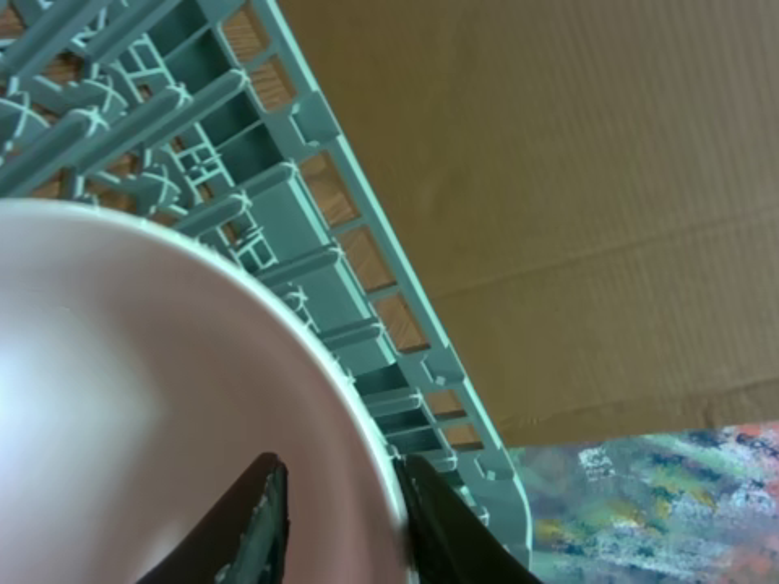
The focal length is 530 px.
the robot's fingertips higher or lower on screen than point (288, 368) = lower
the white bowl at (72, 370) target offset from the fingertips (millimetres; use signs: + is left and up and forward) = 63, 3, 31
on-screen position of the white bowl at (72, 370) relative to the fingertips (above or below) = above
